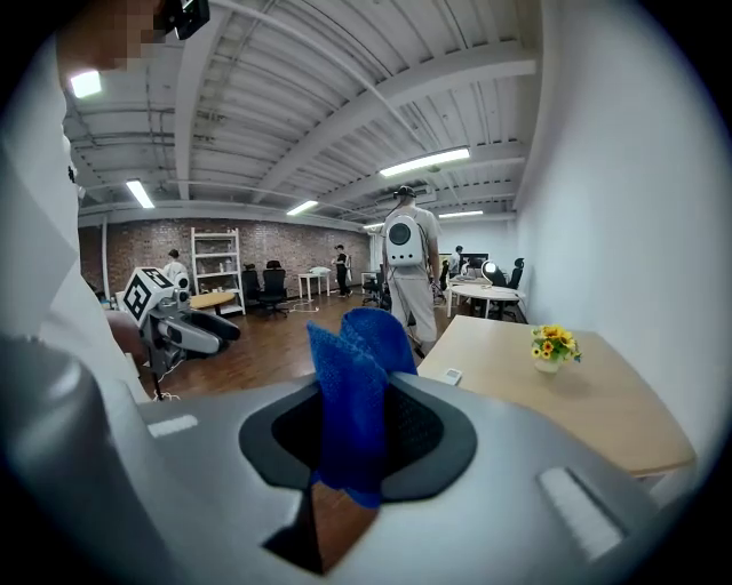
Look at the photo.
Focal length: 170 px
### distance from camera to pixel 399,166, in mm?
About 1807 millimeters

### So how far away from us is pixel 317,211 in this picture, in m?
About 4.692 meters

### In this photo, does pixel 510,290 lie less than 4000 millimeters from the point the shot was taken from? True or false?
True

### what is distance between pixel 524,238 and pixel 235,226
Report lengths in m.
About 6.369 meters

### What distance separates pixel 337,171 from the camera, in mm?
About 2918 millimeters

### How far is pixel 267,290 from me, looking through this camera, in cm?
About 329.2 centimeters

